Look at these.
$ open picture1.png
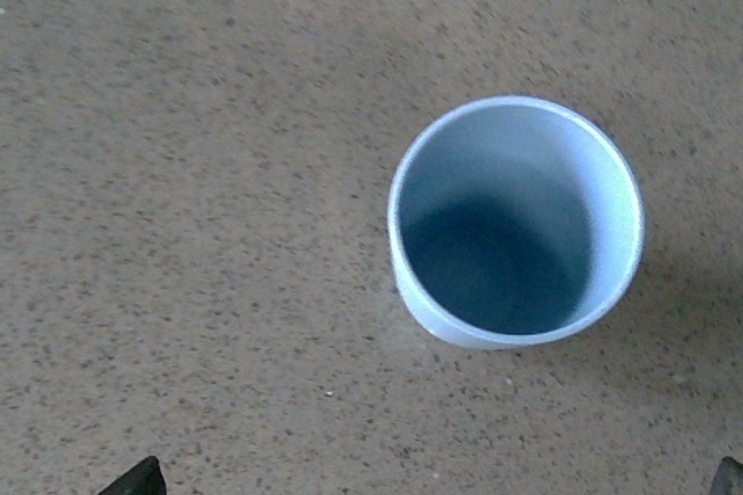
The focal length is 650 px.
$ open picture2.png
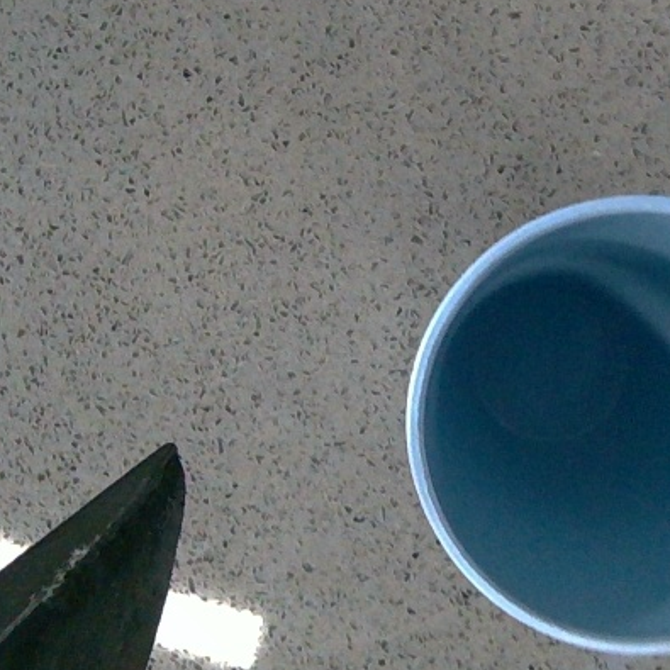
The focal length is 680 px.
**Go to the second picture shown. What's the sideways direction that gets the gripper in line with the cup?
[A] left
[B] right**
B

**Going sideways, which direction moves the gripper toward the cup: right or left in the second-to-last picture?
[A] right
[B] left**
A

